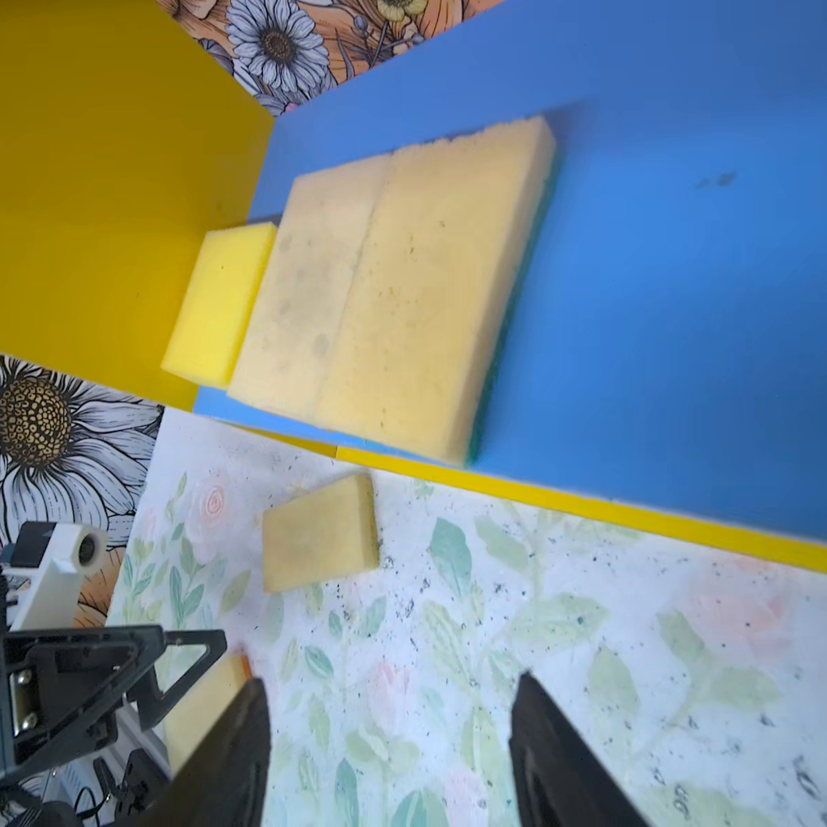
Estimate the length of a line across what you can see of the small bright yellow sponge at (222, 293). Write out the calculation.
Physical size ~ 8.7 cm
Opposite edges: (192, 382), (246, 225)
Apparent size = sqrt((246 - 192)**2 + (382 - 225)**2) = 166 px
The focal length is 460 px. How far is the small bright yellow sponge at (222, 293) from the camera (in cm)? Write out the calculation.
Depth = focal length * physical size / apparent size = 460 * 8.7 / 166 = 24.1 cm
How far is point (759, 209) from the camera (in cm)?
12.9
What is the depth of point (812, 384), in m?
0.114
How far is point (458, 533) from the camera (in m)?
0.325
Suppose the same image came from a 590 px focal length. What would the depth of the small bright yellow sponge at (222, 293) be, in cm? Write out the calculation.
Depth = focal length * physical size / apparent size = 590 * 8.7 / 166 = 30.9 cm
